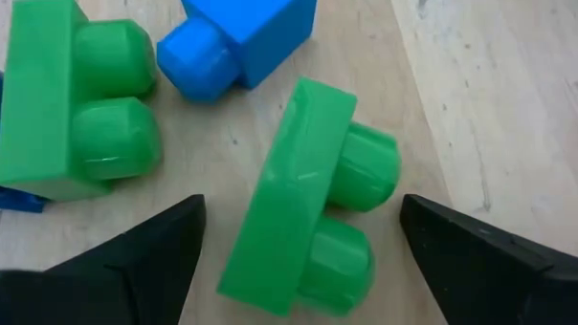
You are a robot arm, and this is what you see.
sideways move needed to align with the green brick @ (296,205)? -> left 5 mm
